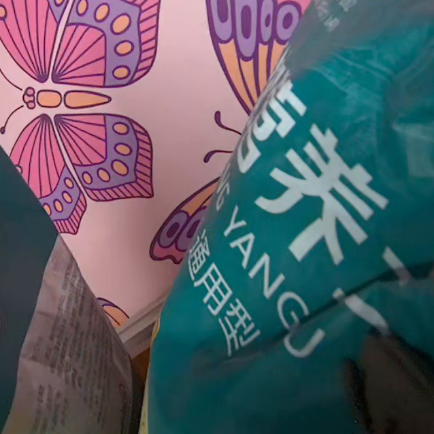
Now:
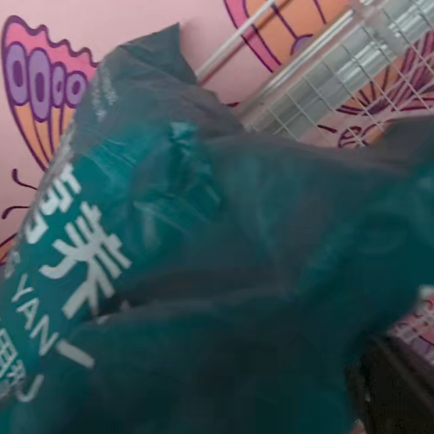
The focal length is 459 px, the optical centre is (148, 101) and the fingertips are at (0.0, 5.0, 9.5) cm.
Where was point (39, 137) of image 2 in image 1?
[244, 77]
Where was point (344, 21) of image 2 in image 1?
out of view
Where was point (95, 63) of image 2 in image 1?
out of view
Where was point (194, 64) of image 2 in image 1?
out of view
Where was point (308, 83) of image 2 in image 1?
out of view
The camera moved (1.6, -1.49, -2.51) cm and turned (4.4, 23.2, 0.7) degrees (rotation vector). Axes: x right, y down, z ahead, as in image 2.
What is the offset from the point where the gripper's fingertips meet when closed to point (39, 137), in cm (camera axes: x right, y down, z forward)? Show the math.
Match in image 1: (244, 77)
Lens distortion: small, but non-square pixels can throw off triangulation
Depth ≈ 32.6 cm
Right of the camera ≈ -7.7 cm
Down from the camera ≈ 2.4 cm
Offset = (right, down, depth) − fingertips = (-7.7, 2.4, 32.6) − (0.0, 5.0, 9.5) = (-7.7, -2.6, 23.1) cm
Between the fingers? no
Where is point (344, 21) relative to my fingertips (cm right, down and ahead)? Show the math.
Match in image 1: out of view, so can't triangulate
Depth ≈ 26.5 cm
Right of the camera ≈ 11.4 cm
Down from the camera ≈ -4.3 cm
Offset = (right, down, depth) − fingertips = (11.4, -4.3, 26.5) − (0.0, 5.0, 9.5) = (11.4, -9.3, 17.0) cm
Between the fingers? no
